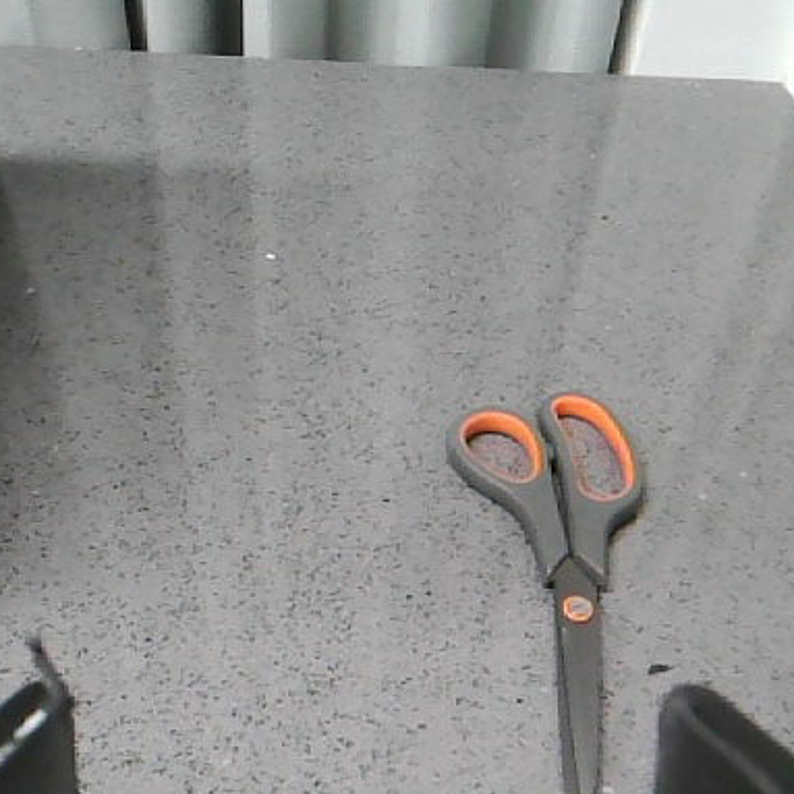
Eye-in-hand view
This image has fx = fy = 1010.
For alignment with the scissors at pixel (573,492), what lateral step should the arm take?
Right 0.077 metres
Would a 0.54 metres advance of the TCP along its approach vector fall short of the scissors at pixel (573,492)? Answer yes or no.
No
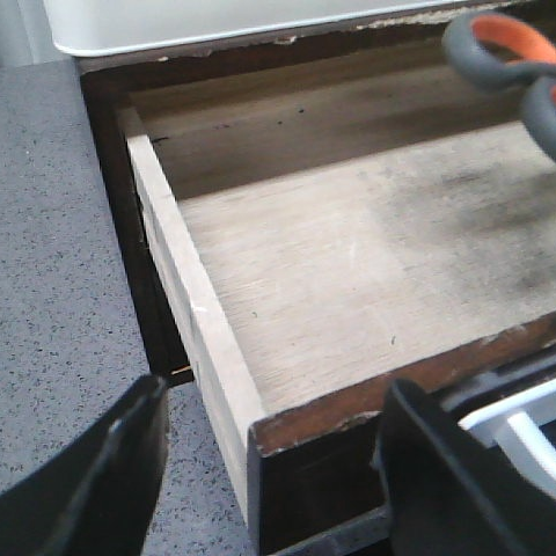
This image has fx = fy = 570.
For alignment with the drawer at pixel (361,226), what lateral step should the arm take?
Right 0.048 metres
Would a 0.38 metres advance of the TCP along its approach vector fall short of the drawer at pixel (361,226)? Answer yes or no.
No
